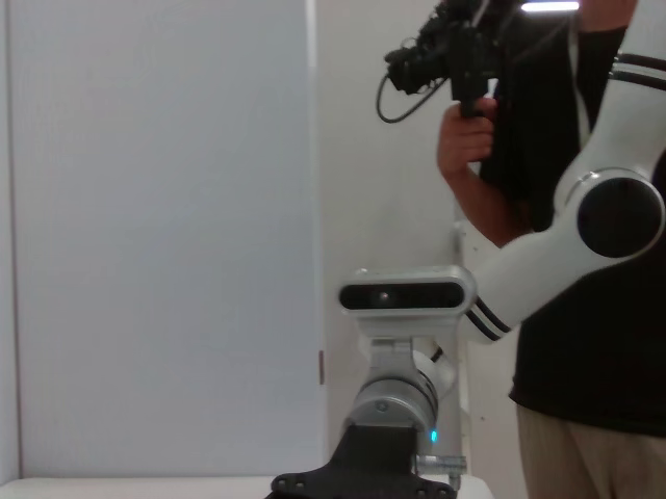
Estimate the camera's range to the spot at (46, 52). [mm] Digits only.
785

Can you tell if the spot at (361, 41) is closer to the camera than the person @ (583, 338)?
No.

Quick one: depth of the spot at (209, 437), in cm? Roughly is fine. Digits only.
78

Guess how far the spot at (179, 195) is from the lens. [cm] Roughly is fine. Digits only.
78

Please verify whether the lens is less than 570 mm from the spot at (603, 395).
No.

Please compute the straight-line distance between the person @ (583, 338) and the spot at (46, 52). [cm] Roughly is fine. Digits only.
77

